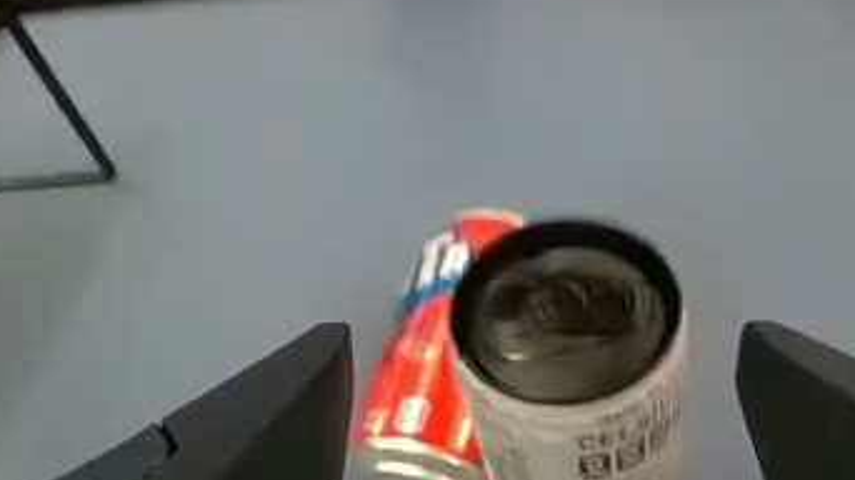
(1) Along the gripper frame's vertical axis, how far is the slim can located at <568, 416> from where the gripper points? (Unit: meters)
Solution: down: 0.042
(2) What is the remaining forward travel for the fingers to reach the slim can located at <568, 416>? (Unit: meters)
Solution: 0.049
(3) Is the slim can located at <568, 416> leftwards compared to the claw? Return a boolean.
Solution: False
